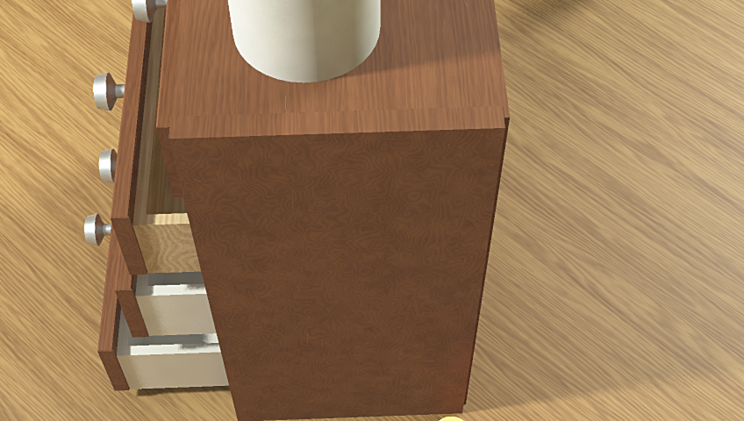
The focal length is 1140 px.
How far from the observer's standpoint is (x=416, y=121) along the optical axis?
2.047ft

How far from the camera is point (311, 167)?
0.644 metres

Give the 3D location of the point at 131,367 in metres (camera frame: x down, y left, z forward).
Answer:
(0.123, 0.189, 0.894)

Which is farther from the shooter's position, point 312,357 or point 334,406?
point 334,406

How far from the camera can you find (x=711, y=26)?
3.840ft

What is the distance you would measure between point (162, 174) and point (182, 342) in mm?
196

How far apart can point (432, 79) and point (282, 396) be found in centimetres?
34.6

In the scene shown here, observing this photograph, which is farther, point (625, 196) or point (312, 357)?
point (625, 196)

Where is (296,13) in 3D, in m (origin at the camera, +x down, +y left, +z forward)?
(-0.103, 0.039, 0.595)

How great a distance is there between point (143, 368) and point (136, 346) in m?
0.025

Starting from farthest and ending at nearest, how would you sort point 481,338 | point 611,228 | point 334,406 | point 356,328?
point 611,228
point 481,338
point 334,406
point 356,328

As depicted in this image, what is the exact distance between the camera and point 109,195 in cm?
105.3

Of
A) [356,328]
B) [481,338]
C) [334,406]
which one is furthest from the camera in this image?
[481,338]

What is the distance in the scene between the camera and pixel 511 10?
1.184m

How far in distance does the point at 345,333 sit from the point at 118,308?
0.196 m

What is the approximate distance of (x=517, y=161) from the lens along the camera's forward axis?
42.27 inches

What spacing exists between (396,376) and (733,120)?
457 millimetres

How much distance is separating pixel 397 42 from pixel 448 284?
18.1 centimetres

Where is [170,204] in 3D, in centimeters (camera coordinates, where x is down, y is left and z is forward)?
(-0.4, 14.3, 80.7)

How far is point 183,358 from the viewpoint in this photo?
34.83 inches

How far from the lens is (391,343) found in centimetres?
82.4

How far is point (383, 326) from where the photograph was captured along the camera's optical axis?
80.2 cm

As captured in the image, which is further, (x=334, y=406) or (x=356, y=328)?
(x=334, y=406)
